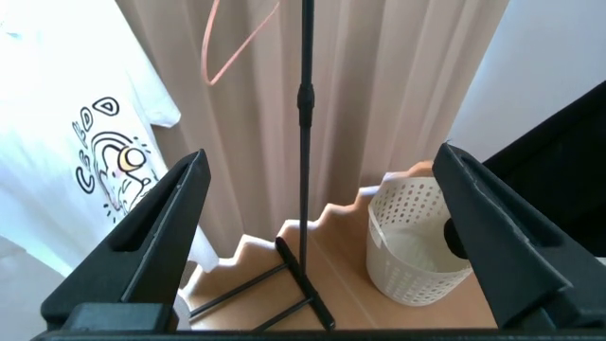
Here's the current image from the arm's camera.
In terms of distance to the camera, which is greater: pixel x=420, y=273 or pixel x=346, y=119?
pixel x=346, y=119
Pixel x=82, y=44 — depth in cm?
42.0 cm
pixel x=342, y=39 further than 150 cm from cam
Reply YES or NO.
NO
Give me the direct distance from pixel x=420, y=273 to pixel x=346, y=119. (Unit: cm)
55.3 cm
In three-dimensional space, how far apart are pixel x=463, y=56 and pixel x=342, y=39 in cm?
65.6 cm
the depth at pixel x=241, y=281 in cm?
122.0 cm
